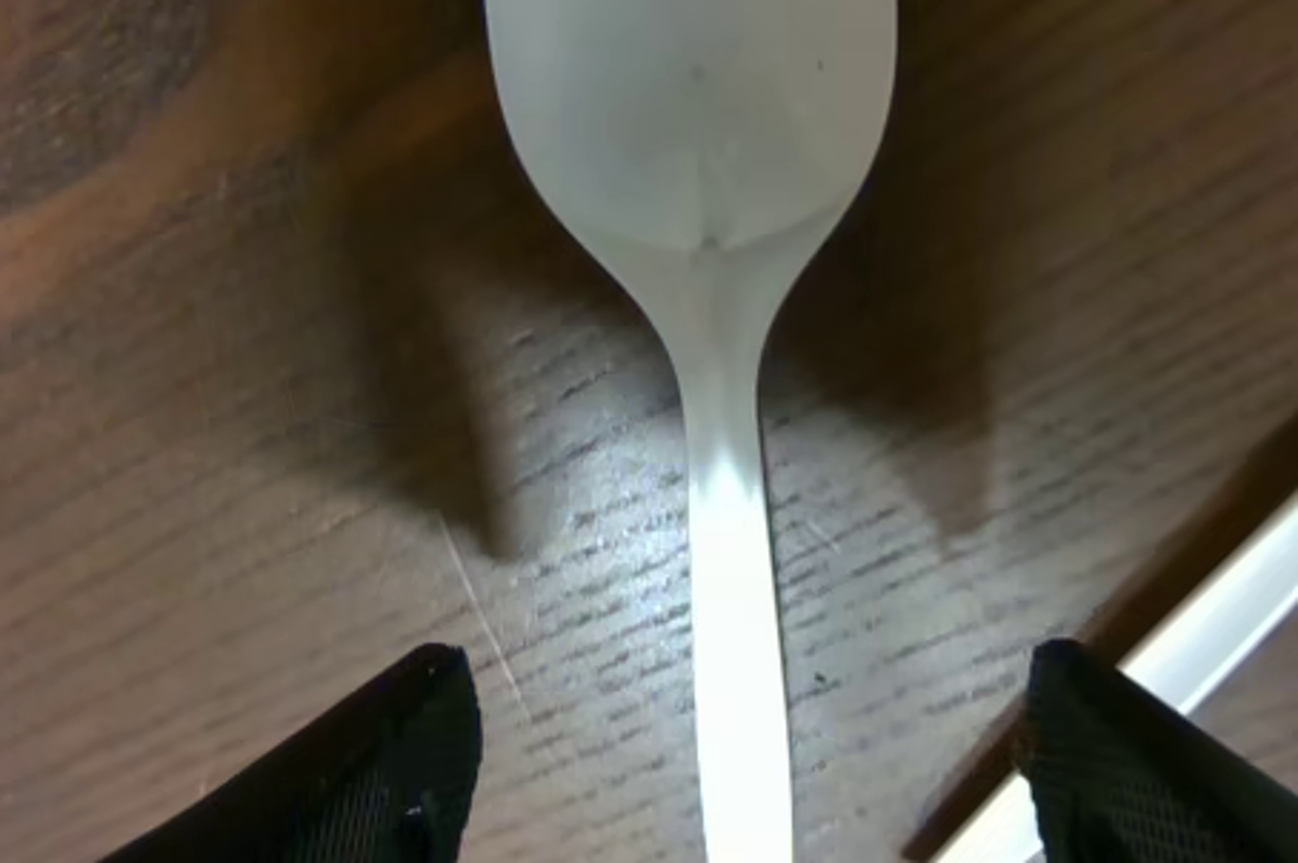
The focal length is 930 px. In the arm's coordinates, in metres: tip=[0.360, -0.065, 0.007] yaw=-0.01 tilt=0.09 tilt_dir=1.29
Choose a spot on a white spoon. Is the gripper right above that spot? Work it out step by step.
White spoon: pixel (693, 67)
Where the gripper would land: (730, 616)
Error right in the picture ≈ -0.004 m
Error up in the picture ≈ 0.063 m
Picture right, in the arm's axes = (cos(yaw), sin(yaw)) = (cos(-0.01), sin(-0.01)) = (1.000, -0.010)
Picture up, in the arm's axes = (-sin(yaw), cos(yaw)) = (0.010, 1.000)
Move = error right × picture right + error up × picture up = -0.004 × (1.000, -0.010) + 0.063 × (0.010, 1.000) = (-0.003, 0.063) m
New position = tip + move = (0.360, -0.065) + (-0.003, 0.063) = (0.357, -0.002) m
Distance to move = √((-0.003)² + 0.063²) = 0.063 m
Lined up (within 0.02 m)? 0.063 ≥ 0.02, so no
